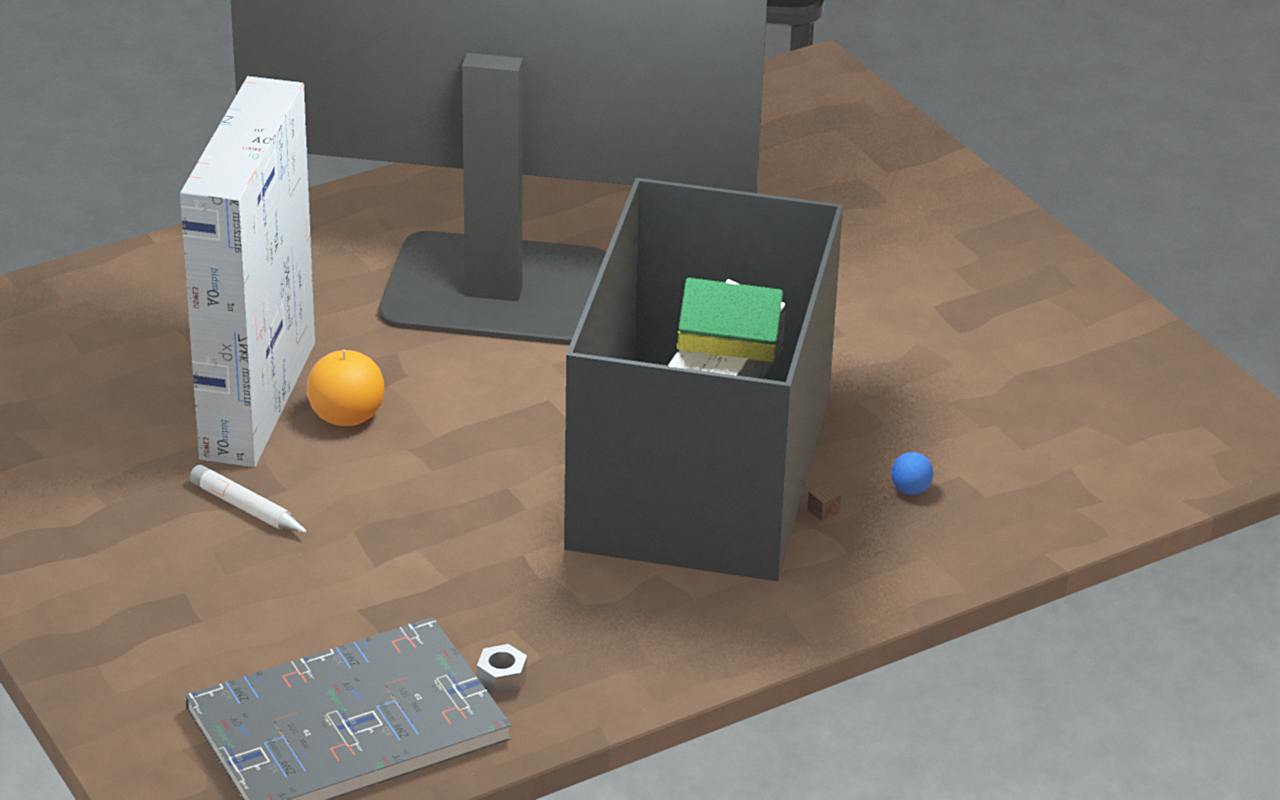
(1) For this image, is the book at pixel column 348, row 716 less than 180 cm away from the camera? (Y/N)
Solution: N
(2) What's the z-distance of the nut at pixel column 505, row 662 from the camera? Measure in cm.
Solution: 283 cm
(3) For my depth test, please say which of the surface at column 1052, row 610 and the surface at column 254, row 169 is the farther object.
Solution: The surface at column 1052, row 610
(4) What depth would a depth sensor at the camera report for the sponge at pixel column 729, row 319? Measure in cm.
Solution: 295 cm
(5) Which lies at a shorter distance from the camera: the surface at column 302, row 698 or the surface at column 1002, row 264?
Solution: The surface at column 302, row 698
